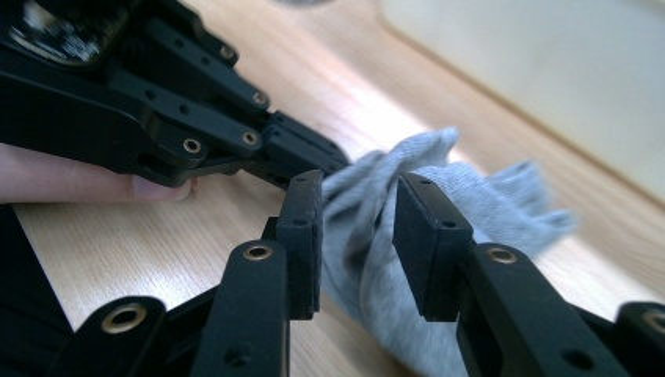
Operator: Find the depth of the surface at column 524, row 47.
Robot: 15.5 centimeters.
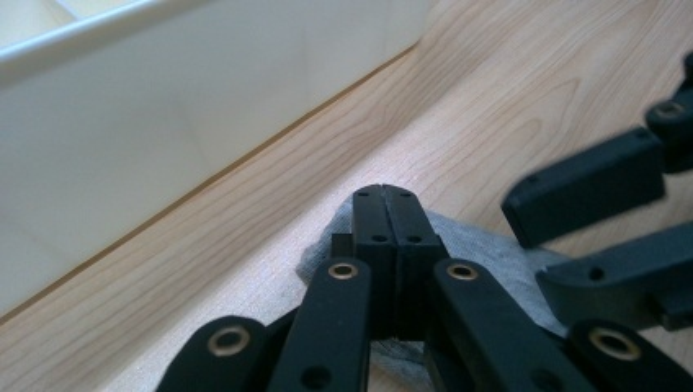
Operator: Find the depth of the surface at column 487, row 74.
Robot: 20.6 centimeters.
